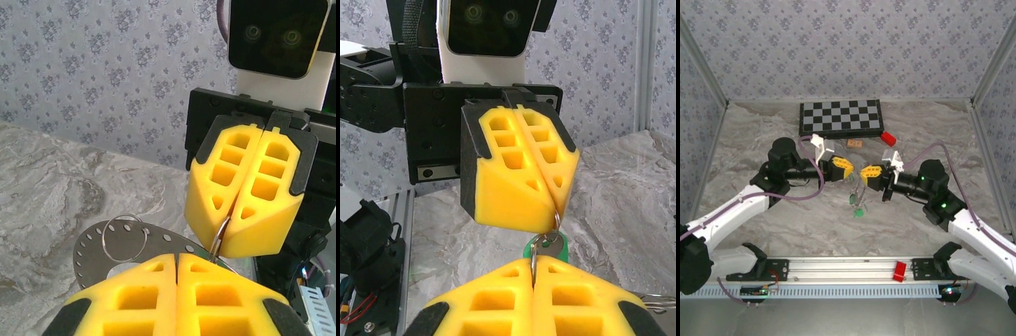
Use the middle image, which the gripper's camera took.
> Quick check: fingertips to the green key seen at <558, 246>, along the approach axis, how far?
1.0 in
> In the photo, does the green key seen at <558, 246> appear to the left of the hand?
no
